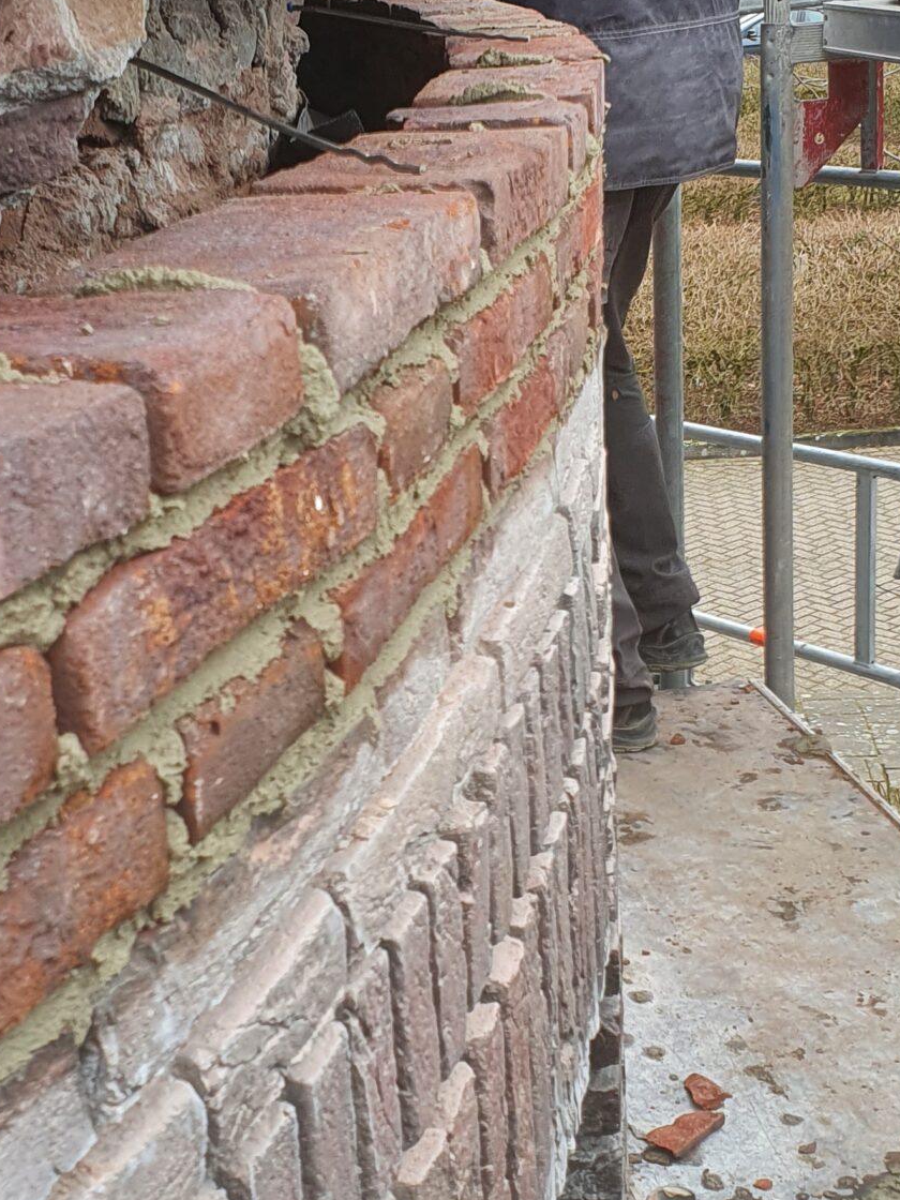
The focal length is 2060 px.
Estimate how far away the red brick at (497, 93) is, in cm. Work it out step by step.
Edges: (393, 109), (603, 129)
True size ≈ 12.7 cm
Size in the image = √((603 − 393)² + (129 − 109)²) = 211 px
Depth = focal length × true size / size in the image = 2060 × 12.7 / 211 = 124.0 cm
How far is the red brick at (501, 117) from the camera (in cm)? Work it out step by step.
Edges: (396, 108), (585, 153)
True size ≈ 10.5 cm
Size in the image = √((585 − 396)² + (153 − 108)²) = 194 px
Depth = focal length × true size / size in the image = 2060 × 10.5 / 194 = 111.5 cm
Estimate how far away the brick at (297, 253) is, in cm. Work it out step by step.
Edges: (107, 267), (481, 267)
True size ≈ 13.7 cm
Size in the image = 481 − 107 = 374 px
Depth = focal length × true size / size in the image = 2060 × 13.7 / 374 = 75.5 cm
